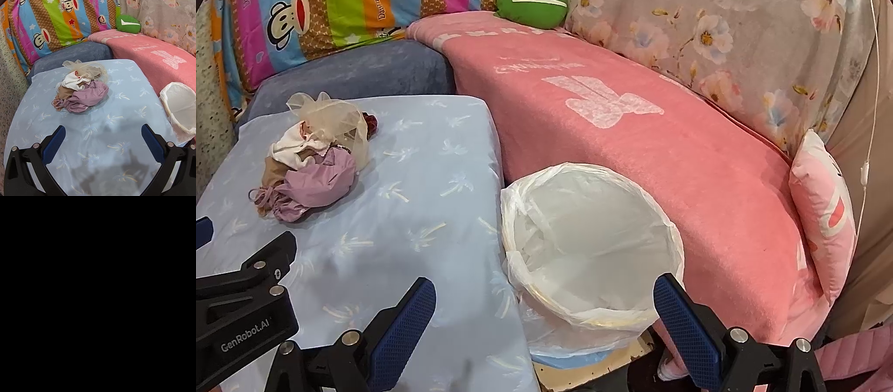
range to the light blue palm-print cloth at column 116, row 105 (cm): 29.6
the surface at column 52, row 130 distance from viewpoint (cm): 26.1
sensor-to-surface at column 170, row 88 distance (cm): 31.8
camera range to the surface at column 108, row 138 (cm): 22.9
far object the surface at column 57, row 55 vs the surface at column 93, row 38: surface at column 93, row 38
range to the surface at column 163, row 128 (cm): 21.3
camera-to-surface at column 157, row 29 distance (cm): 71.2
